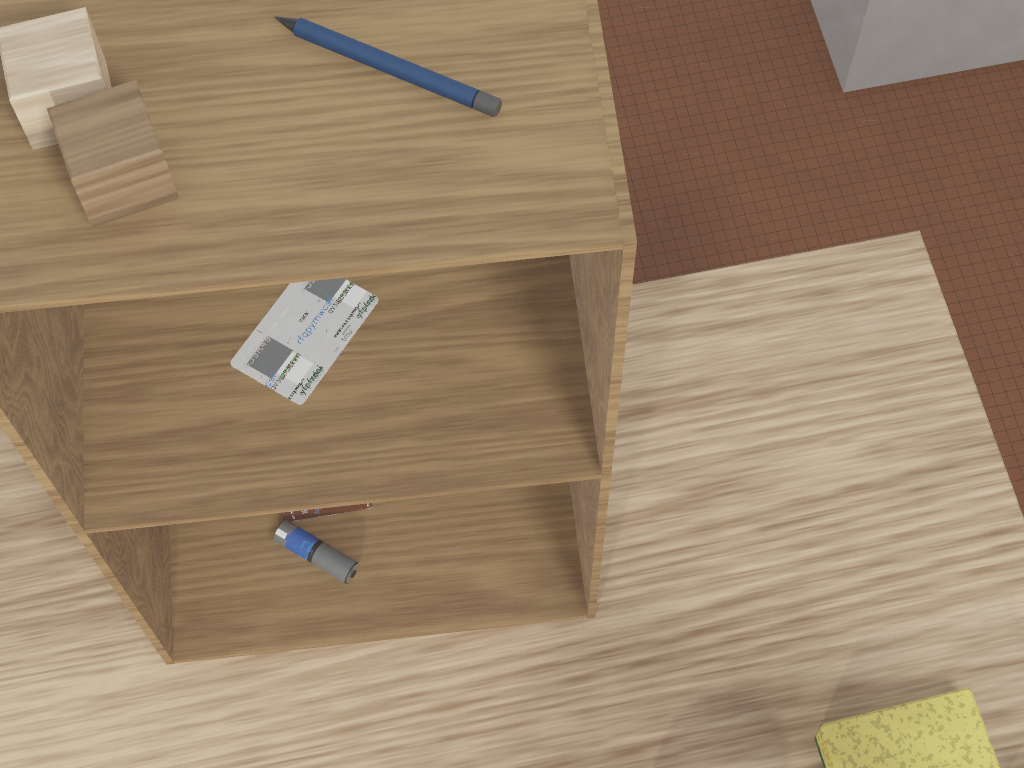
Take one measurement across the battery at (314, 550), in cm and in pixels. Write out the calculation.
Physical span: about 6.8 cm
Endpoints: (278, 529), (355, 574)
Span in the image = sqrt((355 - 278)^2 + (574 - 529)^2) = 89 px
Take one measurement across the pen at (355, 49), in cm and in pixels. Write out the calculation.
Physical span: about 12.0 cm
Endpoints: (275, 17), (500, 109)
Span in the image = sqrt((500 - 275)^2 + (109 - 17)^2) = 243 px
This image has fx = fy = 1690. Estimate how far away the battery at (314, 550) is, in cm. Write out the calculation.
Distance from the camera = focal length * physical span / span in the image = 1690 * 6.8 / 89 = 129.1 cm
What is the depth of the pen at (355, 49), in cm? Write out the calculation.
Distance from the camera = focal length * physical span / span in the image = 1690 * 12.0 / 243 = 83.5 cm
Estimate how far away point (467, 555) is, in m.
1.26
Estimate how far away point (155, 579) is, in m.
1.19
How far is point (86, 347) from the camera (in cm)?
103.4
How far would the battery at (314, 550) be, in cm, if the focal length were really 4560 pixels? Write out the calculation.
Distance from the camera = focal length * physical span / span in the image = 4560 * 6.8 / 89 = 348.4 cm
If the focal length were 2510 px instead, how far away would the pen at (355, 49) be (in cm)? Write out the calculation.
Distance from the camera = focal length * physical span / span in the image = 2510 * 12.0 / 243 = 124.0 cm
